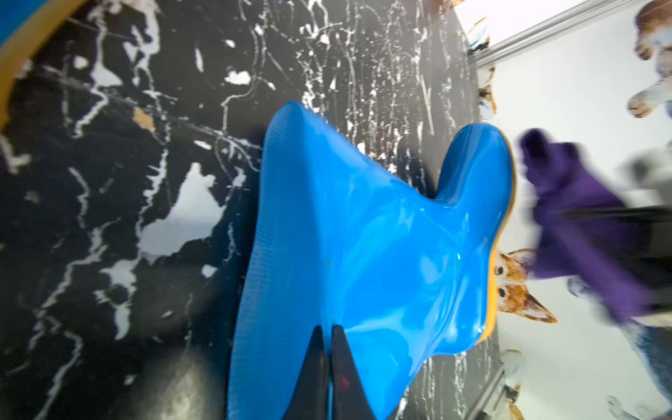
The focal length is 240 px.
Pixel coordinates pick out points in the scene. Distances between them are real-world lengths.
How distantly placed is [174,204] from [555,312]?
0.704 m

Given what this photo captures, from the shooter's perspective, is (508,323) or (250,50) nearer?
(250,50)

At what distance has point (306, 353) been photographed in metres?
0.079

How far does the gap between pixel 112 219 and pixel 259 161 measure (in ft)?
0.224

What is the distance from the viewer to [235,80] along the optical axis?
0.417 ft

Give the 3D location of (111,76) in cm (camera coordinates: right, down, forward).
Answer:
(-8.4, -4.6, 9.0)

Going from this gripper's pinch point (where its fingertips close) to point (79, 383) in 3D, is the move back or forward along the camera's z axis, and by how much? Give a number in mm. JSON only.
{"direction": "back", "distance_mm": 18}

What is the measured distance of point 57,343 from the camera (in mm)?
75

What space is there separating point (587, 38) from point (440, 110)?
0.471 meters

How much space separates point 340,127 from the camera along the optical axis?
18.7 centimetres

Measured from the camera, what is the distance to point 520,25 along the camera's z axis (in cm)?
57.1

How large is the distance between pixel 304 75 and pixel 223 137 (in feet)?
0.258

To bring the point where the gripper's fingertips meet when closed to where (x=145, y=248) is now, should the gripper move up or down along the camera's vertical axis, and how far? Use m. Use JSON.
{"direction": "up", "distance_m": 0.035}

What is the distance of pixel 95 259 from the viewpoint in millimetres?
83

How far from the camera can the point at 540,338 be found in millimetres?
502

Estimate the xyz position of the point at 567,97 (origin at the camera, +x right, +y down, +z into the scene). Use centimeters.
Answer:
(54.1, -22.8, 52.9)

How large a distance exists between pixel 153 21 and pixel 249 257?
0.355 ft

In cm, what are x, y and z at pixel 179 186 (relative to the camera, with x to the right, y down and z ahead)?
(-6.6, -0.8, 10.4)

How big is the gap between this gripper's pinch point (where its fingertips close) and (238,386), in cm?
5.0

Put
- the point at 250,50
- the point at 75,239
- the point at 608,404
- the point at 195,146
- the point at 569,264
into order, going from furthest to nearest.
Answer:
the point at 608,404 → the point at 569,264 → the point at 250,50 → the point at 195,146 → the point at 75,239

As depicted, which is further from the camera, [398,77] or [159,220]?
[398,77]

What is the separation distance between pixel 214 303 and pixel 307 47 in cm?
16.6

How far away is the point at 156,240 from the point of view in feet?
0.315

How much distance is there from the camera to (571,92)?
1.727 feet

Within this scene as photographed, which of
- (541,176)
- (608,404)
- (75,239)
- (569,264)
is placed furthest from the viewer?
(608,404)

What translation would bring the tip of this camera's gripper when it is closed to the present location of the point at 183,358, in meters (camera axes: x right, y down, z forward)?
(-0.061, 0.010, 0.003)

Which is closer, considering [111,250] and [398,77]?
[111,250]
